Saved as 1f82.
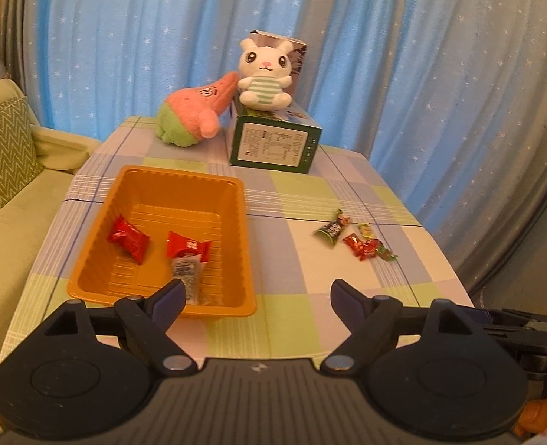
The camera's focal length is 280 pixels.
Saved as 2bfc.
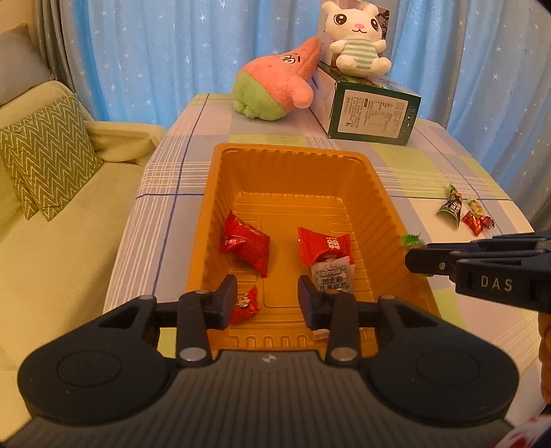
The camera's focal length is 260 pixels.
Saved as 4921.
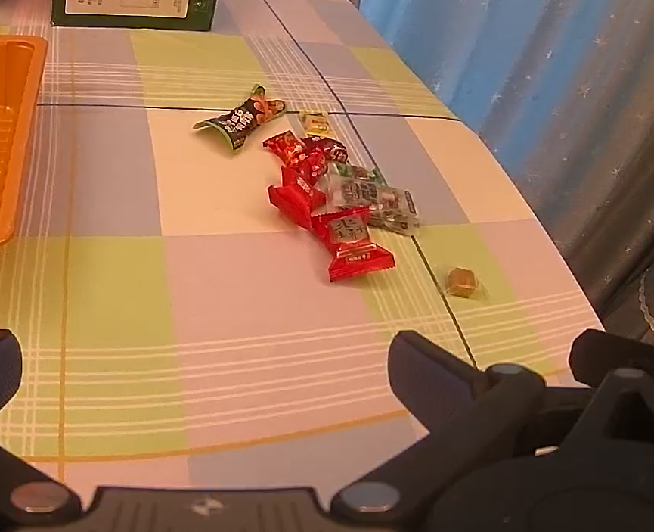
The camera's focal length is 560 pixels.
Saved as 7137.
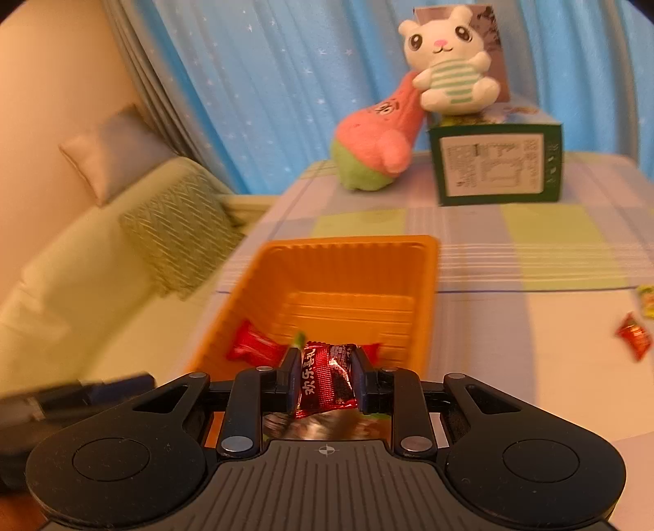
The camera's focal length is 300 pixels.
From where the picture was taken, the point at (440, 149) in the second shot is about 55.1 centimeters away.
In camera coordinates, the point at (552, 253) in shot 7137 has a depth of 30.1 centimeters.
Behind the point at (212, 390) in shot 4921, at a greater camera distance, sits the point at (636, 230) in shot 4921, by 101.3 centimeters.
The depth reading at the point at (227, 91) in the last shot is 97.5 centimeters.
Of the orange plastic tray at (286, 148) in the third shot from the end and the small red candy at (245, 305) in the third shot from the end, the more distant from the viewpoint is the orange plastic tray.
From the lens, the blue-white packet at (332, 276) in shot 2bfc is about 24.8 centimeters away.
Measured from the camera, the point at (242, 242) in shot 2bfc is 25.3 centimeters away.
